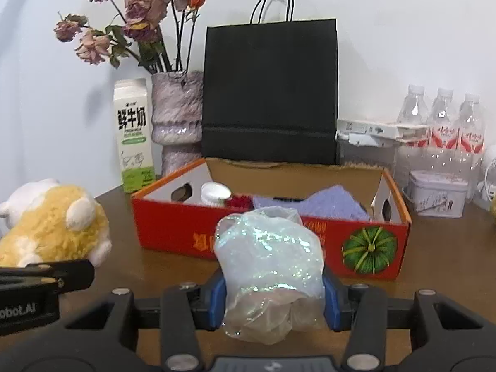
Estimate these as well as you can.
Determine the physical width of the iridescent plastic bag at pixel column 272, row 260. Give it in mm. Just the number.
39

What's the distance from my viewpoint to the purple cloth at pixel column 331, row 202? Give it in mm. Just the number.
399

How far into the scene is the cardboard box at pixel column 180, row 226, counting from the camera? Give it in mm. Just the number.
345

